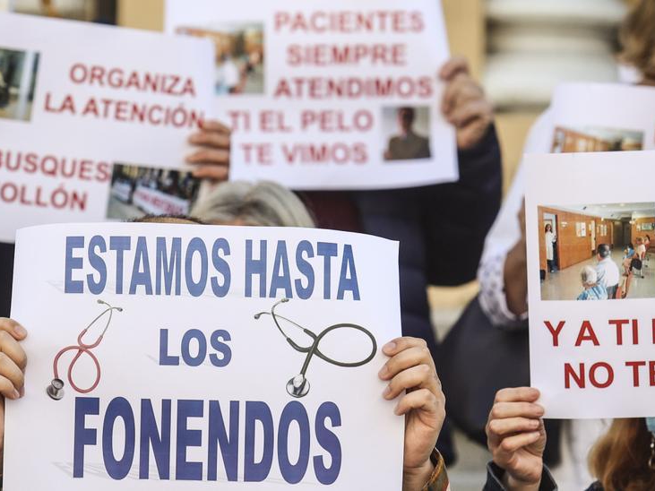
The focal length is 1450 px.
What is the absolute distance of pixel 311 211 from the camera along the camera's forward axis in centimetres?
445

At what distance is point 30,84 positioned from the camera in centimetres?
426

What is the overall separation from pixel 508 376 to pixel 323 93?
3.76 feet

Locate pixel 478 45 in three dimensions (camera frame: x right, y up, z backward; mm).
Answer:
(707, 935, -6792)

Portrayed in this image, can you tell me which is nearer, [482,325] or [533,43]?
[482,325]

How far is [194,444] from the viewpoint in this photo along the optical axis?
2.90 meters

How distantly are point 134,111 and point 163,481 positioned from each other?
1682mm

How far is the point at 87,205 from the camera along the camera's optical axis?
4.21m

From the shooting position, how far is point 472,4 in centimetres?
678

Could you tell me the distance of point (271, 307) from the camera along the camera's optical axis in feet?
9.69

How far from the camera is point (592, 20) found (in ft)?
23.5

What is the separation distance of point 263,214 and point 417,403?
114 cm

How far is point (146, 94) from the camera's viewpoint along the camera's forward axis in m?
4.31

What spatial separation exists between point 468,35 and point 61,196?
3056 mm

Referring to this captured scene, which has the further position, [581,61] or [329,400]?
[581,61]

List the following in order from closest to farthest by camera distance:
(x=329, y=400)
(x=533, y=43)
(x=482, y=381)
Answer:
(x=329, y=400), (x=482, y=381), (x=533, y=43)

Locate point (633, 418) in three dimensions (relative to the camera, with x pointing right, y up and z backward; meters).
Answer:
(0.75, -0.42, -3.55)

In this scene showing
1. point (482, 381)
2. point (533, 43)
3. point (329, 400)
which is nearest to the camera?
point (329, 400)

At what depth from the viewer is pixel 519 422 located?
10.2 ft

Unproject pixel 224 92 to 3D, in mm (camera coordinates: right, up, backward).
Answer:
(-328, 486, -4620)

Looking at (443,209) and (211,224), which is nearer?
(211,224)

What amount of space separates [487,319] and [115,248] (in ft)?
5.23

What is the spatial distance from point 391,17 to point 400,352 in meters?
2.00
